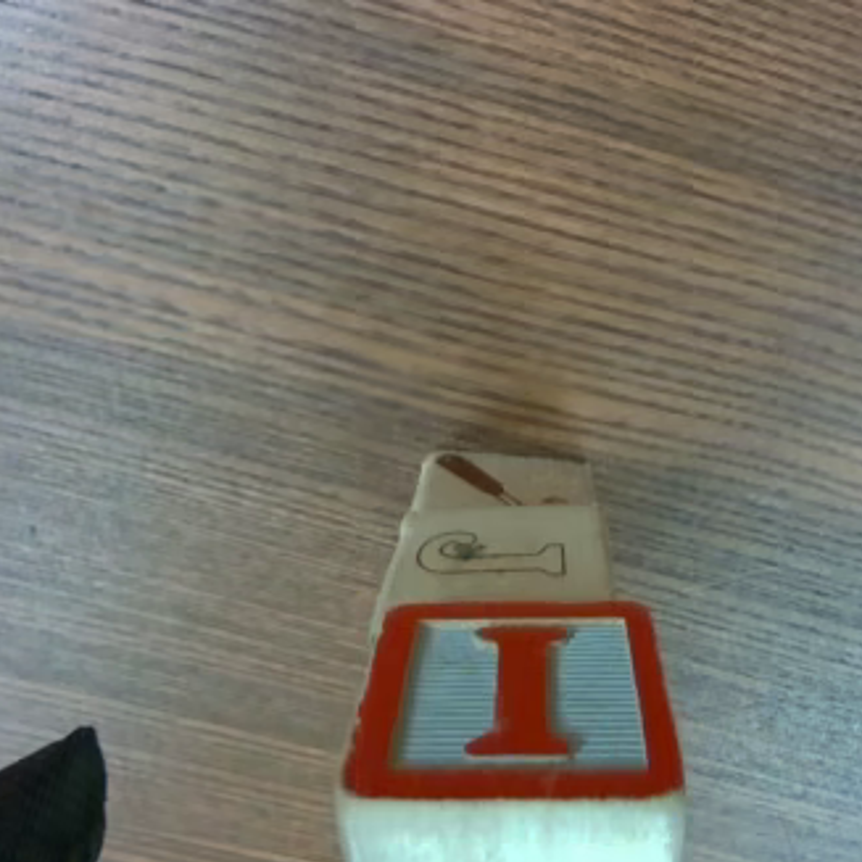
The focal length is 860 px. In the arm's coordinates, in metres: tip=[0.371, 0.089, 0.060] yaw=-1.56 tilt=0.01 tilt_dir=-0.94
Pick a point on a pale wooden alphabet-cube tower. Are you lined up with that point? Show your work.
Pale wooden alphabet-cube tower: at (510, 794)
Going straight down, the gripper lands at: (514, 786)
Offset right in the image ≈ 0.000 m
Offset up in the image ≈ 0.017 m
Image right, in the arm's axes = (cos(yaw), sin(yaw)) = (cos(-1.56), sin(-1.56)) = (0.011, -1.000)
Image up, in the arm's axes = (-sin(yaw), cos(yaw)) = (1.000, 0.011)
Move = offset right × image right + offset up × image up = 0.000 × (0.011, -1.000) + 0.017 × (1.000, 0.011) = (0.017, 0.000) m
New position = tip + move = (0.371, 0.089) + (0.017, 0.000) = (0.388, 0.089) m
Length of the move = √(0.017² + 0.000²) = 0.017 m
Lined up (within 0.02 m)? 0.017 < 0.02, so yes
